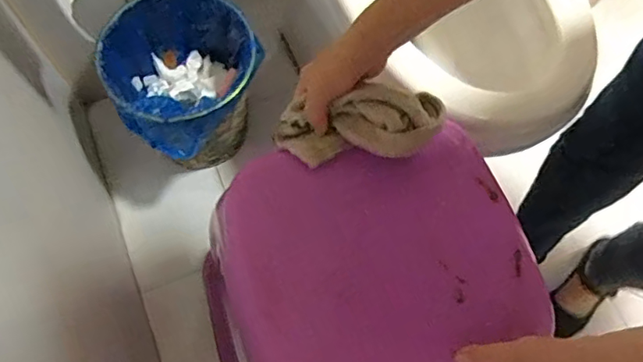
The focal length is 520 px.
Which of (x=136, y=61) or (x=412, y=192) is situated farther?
(x=136, y=61)

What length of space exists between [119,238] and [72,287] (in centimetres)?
12.6

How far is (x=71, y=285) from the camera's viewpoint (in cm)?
100.5

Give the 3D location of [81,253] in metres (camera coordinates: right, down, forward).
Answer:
(-0.469, 0.143, 1.019)

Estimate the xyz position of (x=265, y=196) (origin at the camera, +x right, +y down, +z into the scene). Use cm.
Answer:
(-6.1, 1.7, 56.5)

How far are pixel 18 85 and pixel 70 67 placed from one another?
3.94 inches

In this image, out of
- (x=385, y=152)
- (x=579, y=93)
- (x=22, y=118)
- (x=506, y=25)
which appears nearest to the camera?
(x=385, y=152)

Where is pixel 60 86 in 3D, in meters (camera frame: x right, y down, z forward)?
(-0.475, -0.171, 0.948)

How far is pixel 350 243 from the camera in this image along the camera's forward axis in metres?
0.553

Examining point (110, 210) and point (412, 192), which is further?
point (110, 210)

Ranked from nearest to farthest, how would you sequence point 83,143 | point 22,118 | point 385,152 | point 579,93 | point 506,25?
point 385,152
point 579,93
point 506,25
point 22,118
point 83,143

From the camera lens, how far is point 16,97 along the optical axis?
88.9 centimetres

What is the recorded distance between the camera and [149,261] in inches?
37.92

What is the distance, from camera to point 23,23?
33.78 inches

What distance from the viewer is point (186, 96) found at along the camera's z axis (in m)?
0.886

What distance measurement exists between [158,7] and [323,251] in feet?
1.752

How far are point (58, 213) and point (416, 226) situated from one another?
0.738 metres

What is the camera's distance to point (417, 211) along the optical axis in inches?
21.28

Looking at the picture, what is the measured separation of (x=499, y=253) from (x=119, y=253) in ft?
2.659

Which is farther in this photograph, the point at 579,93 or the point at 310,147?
the point at 579,93

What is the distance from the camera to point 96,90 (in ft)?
3.327

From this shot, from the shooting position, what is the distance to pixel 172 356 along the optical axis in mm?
898

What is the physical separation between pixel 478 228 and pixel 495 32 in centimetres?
42.9
